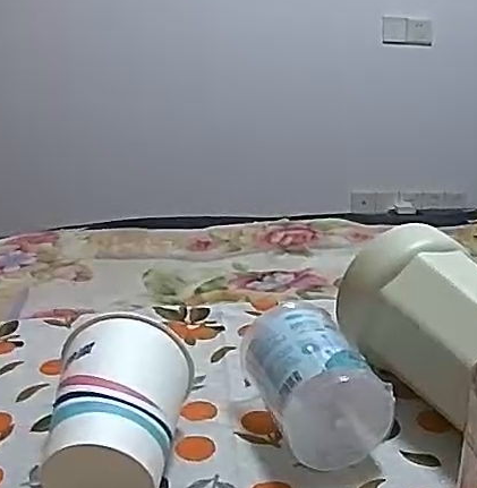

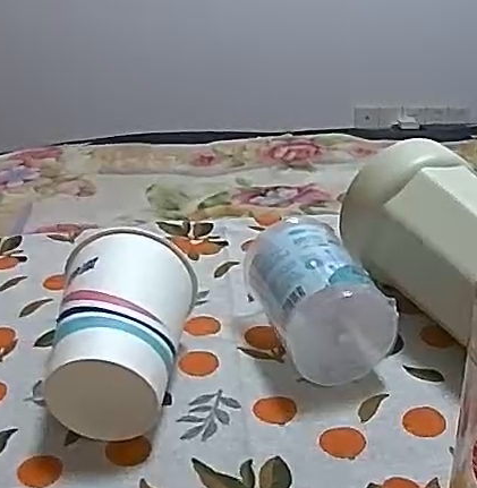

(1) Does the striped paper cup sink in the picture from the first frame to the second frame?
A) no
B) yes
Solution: A
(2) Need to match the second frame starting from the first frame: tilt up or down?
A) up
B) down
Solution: B
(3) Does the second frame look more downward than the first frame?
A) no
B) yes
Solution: B
